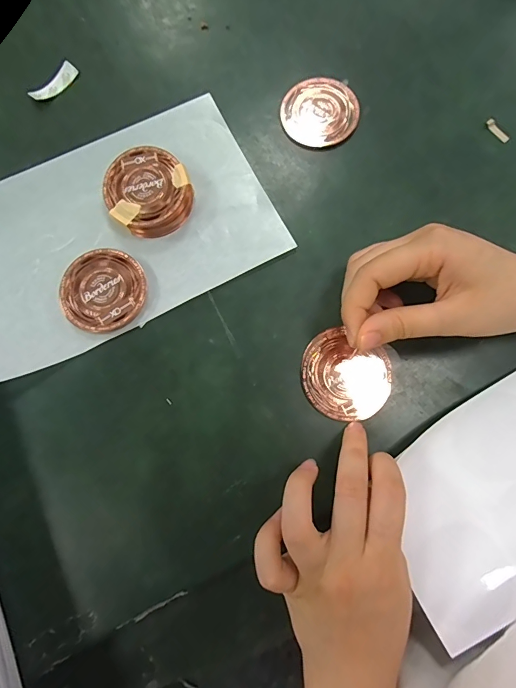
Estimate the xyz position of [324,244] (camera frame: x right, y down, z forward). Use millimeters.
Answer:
(50, -75, 294)

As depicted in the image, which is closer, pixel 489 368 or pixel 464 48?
pixel 489 368

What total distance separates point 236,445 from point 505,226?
25.9 cm

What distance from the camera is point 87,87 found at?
1.058 ft

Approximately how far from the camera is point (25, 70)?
32.3 cm

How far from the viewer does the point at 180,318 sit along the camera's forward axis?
0.927ft

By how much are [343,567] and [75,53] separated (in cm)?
42.8

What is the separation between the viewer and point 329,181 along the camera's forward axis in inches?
11.87

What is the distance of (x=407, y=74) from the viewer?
1.041ft

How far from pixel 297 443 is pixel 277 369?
5.2 centimetres

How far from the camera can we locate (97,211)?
301 mm

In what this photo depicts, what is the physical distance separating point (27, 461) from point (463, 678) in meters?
0.294

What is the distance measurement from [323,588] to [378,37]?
16.00 inches

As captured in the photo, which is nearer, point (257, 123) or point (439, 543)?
point (439, 543)

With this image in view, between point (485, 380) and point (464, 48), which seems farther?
point (464, 48)

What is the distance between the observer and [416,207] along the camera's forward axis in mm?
298

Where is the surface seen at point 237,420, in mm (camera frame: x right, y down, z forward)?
(-14, 52, 266)

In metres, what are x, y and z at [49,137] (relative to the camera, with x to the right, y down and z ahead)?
(-0.167, -0.165, 0.312)

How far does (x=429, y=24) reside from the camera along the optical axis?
32.5cm

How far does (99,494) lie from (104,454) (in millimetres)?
26

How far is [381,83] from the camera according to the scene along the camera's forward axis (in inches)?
12.40
